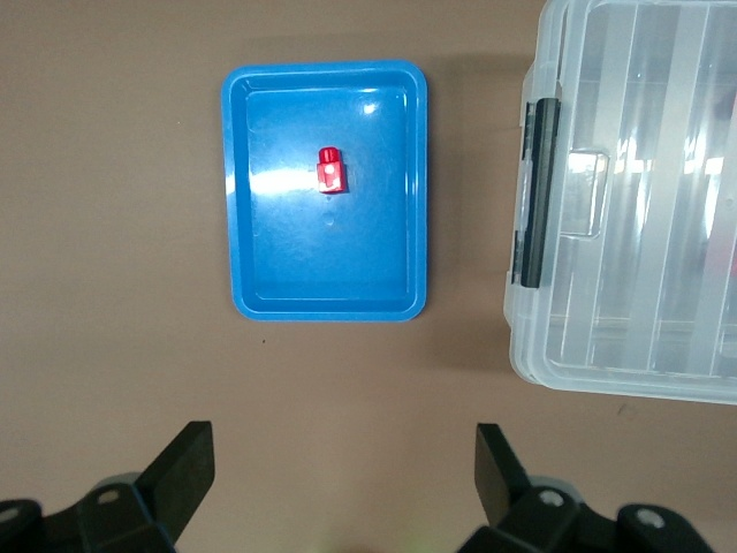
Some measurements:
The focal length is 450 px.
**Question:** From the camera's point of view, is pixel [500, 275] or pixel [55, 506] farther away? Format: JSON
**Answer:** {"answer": "pixel [55, 506]"}

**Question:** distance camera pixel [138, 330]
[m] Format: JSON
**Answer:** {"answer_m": 0.659}

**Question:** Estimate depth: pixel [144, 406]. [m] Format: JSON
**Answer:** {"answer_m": 0.676}

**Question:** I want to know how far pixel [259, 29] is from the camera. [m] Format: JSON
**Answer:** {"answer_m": 0.589}

